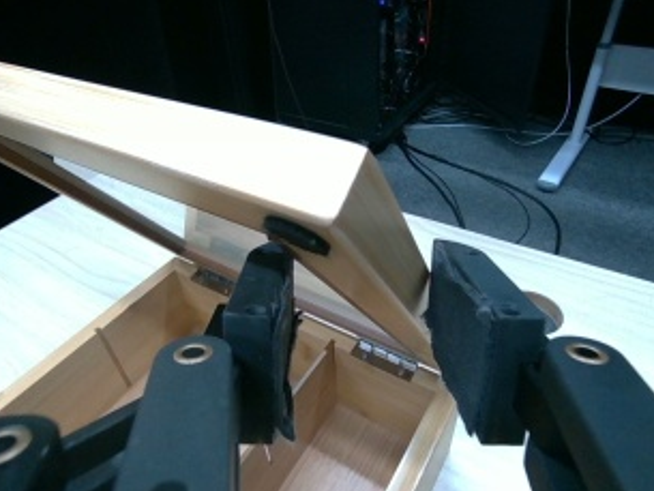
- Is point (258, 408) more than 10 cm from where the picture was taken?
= Nope
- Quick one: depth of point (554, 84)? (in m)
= 2.066
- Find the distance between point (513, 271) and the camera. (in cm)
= 43.8
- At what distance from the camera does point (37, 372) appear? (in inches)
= 10.9
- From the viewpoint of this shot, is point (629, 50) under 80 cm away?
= Nope
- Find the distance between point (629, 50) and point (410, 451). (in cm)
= 196.6
